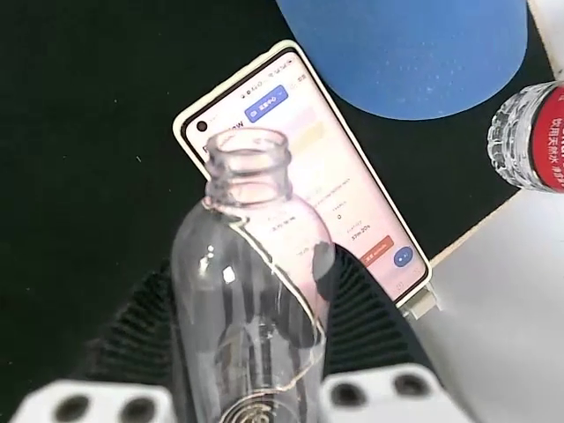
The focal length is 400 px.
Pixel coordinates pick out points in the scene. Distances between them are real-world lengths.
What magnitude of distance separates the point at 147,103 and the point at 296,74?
0.236 feet

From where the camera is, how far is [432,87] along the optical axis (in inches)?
8.55

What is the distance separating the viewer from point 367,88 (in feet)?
0.68

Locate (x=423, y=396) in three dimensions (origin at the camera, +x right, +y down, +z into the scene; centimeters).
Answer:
(2.8, 3.5, 7.6)

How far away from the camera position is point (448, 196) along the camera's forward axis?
235 millimetres

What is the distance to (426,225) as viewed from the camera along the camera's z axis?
0.23 m

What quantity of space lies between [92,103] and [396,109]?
0.15 metres

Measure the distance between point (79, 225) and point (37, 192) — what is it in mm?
22

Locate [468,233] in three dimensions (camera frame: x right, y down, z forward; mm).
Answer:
(118, 16, 244)

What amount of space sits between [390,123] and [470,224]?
0.271ft

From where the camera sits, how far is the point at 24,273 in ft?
0.60

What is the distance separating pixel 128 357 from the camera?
8.9 centimetres

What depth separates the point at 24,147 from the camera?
173 millimetres

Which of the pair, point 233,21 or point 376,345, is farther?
point 233,21

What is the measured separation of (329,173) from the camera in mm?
209

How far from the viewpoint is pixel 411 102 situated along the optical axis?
0.708 ft

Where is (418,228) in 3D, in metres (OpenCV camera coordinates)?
(0.083, 0.012, 0.233)

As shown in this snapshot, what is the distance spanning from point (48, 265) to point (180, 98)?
0.10 metres

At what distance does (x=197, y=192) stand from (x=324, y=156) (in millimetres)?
67

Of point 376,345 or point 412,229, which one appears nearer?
point 376,345

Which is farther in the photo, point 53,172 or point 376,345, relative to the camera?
point 53,172
